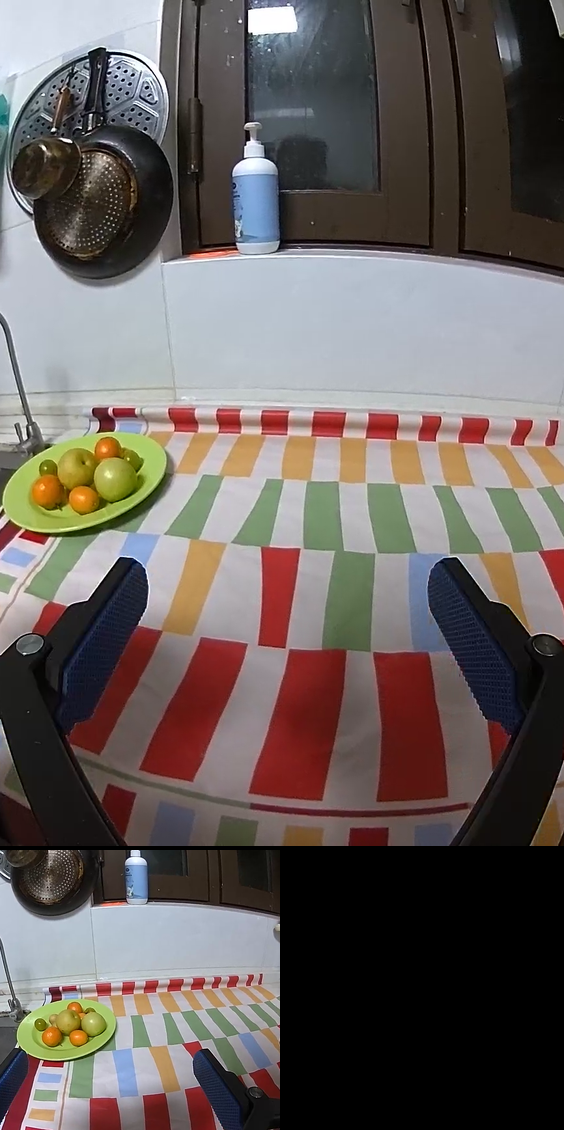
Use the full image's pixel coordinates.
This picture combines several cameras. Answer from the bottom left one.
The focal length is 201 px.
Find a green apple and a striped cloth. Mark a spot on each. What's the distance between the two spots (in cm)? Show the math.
Green apple: at (93, 1023), depth ≈ 39.0 cm
Striped cloth: at (145, 1084), depth ≈ 29.5 cm
Offset across the image ≈ 12.5 cm
Depth offset = 39.0 - 29.5 = 9.5 cm
Straight-line distance = sqrt(offset across the image^2 + depth offset^2) = sqrt(12.5^2 + 9.5^2) = 15.7 cm
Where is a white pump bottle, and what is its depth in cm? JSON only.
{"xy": [136, 876], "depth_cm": 45.4}
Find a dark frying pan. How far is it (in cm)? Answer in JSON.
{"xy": [54, 876], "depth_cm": 40.1}
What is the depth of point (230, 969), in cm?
57.5
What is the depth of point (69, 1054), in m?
0.345
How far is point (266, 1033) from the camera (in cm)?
36.0
